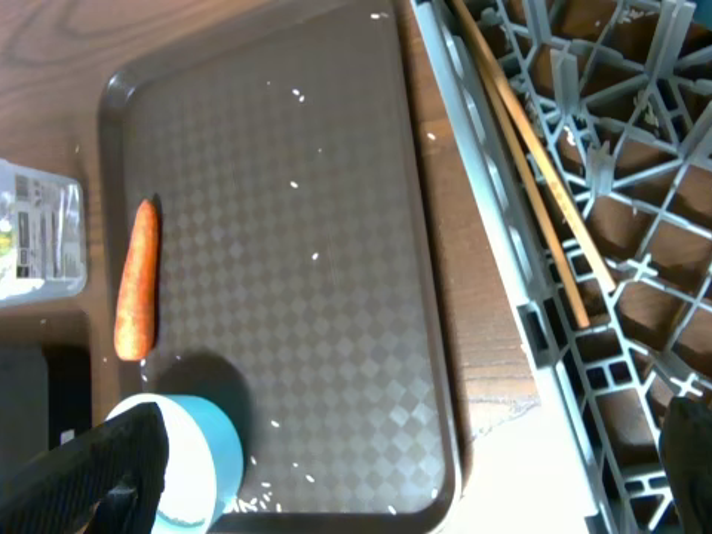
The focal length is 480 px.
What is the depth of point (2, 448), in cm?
48.1
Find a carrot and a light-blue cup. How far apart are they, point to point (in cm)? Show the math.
Carrot: pixel (135, 291), depth ~ 40.2 cm
Light-blue cup: pixel (205, 459), depth ~ 33.9 cm
Offset across the image ~ 14.4 cm
Depth offset = 40.2 - 33.9 = 6.3 cm
Distance = sqrt(offset across the image**2 + depth offset**2) = sqrt(14.4**2 + 6.3**2) = 15.7 cm
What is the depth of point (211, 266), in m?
0.402
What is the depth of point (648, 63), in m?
0.268
